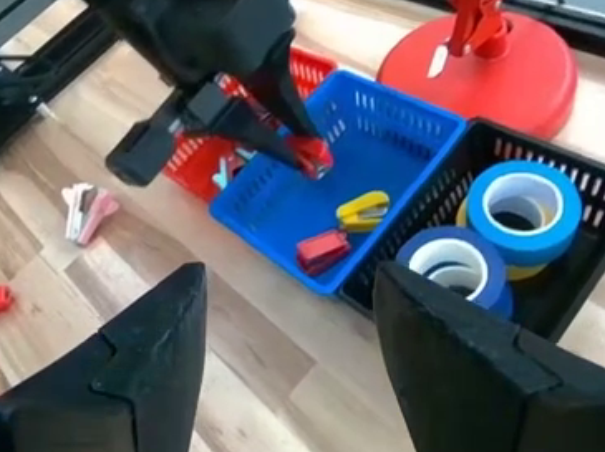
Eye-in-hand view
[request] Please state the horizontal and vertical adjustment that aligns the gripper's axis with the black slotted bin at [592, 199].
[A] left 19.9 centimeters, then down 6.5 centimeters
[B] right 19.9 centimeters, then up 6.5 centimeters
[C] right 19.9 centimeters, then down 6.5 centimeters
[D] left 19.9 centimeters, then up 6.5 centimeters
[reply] C
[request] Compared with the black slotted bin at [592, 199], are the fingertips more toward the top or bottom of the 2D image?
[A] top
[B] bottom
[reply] B
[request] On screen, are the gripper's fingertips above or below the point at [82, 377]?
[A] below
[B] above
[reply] B
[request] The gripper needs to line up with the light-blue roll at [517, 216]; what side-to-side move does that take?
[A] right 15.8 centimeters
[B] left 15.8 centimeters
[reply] A
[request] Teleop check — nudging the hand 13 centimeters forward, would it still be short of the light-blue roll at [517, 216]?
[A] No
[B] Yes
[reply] B
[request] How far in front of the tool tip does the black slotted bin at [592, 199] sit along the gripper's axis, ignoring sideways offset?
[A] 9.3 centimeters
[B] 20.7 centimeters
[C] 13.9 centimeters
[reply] B
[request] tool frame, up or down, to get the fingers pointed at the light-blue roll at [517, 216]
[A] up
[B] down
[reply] B
